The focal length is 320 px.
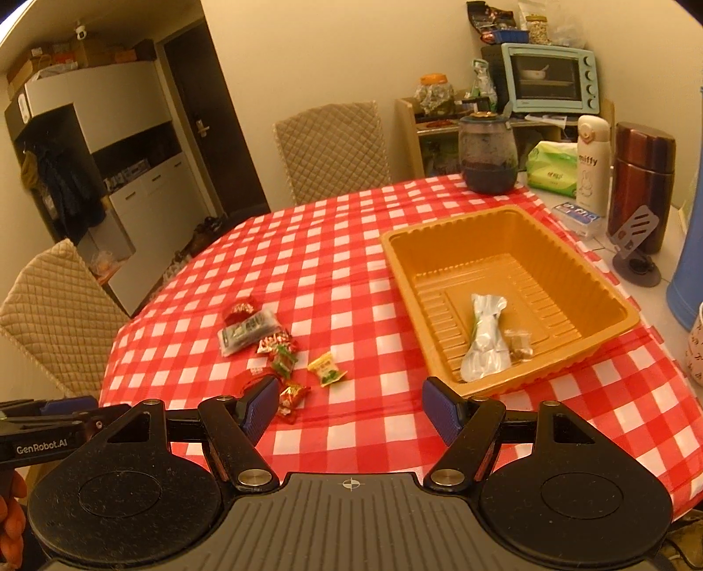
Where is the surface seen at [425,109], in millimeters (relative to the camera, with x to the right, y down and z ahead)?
(298, -770, 1112)

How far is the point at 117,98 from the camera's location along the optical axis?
5.611 feet

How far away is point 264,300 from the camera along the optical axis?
0.493 m

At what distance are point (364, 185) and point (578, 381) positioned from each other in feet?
3.885

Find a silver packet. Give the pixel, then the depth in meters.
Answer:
(486,343), 0.303 meters

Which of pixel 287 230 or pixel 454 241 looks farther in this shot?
pixel 287 230

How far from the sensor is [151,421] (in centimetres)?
7.1

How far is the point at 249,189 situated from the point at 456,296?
3.127 m

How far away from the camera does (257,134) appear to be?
136.5cm

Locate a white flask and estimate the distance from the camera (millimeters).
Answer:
(591, 160), 409 millimeters

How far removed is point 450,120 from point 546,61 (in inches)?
20.16

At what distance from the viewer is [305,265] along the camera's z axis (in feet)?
1.812

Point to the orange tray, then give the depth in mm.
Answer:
[567, 272], 316 mm

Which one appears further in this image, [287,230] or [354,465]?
[287,230]

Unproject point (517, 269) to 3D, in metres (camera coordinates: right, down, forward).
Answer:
(0.229, -0.047, 0.409)

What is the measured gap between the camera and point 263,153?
1427 millimetres

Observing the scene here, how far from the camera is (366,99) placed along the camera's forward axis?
49.36 inches

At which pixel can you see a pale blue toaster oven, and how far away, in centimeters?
(549, 79), 89.7 centimeters

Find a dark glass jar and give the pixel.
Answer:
[487, 154]

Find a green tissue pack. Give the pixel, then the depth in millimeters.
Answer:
(552, 169), 551 millimeters

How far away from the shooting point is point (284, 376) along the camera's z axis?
0.347 m

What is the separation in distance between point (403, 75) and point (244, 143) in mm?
2092
